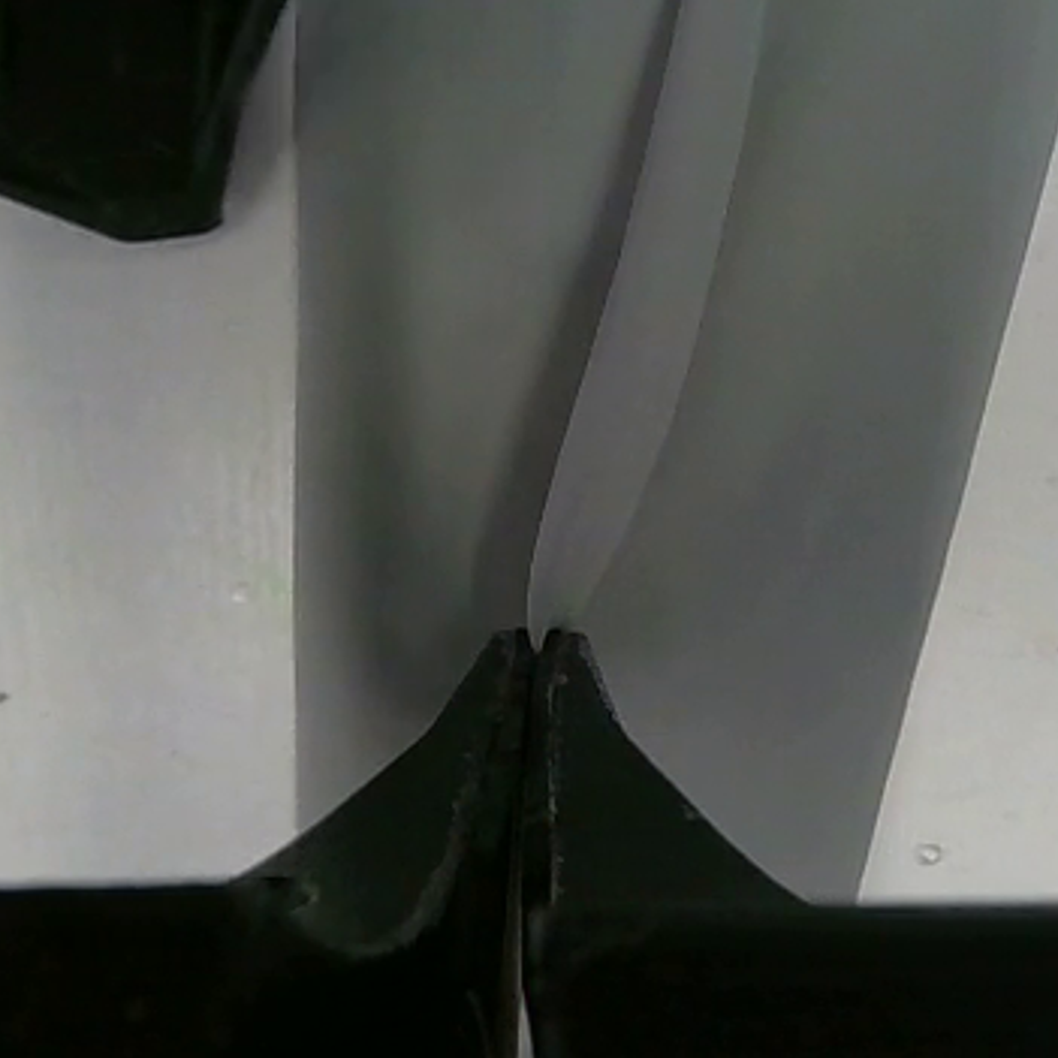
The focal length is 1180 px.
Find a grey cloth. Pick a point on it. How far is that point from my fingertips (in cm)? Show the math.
Where the fingertips would meet: pixel (545, 647), depth ≈ 14.8 cm
Grey cloth: pixel (682, 97), depth ≈ 14.6 cm
Ahead = object depth - fingertip depth = 14.6 - 14.8 = -0.2 cm
Right of the fingertips ≈ 1.7 cm
Down from the fingertips ≈ -6.8 cm
Total distance = √(ahead² + right² + down²) = √((-0.2)² + 1.7² + (-6.8)²) = 7.0 cm
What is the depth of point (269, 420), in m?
0.15
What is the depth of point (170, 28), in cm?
10.5
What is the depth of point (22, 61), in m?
0.10
